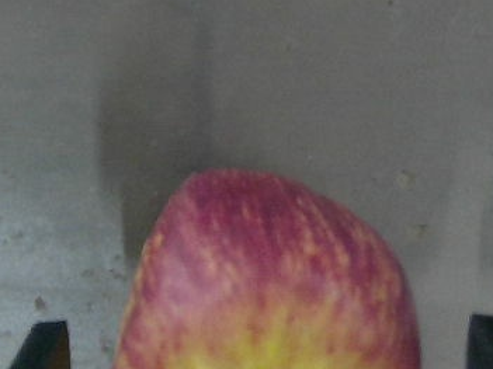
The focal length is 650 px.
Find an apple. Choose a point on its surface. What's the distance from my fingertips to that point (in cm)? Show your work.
Where the fingertips would meet: pixel (266, 339), depth ≈ 16.0 cm
Apple: pixel (267, 324), depth ≈ 10.1 cm
Ahead = object depth − fingertip depth = 10.1 − 16.0 = -5.9 cm
Right of the fingertips ≈ -0.4 cm
Down from the fingertips ≈ -2.4 cm
Straight-line distance = √(ahead² + right² + down²) = √((-5.9)² + (-0.4)² + (-2.4)²) = 6.4 cm
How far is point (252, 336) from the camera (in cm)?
10.0
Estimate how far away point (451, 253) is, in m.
0.157
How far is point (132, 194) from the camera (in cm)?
15.5
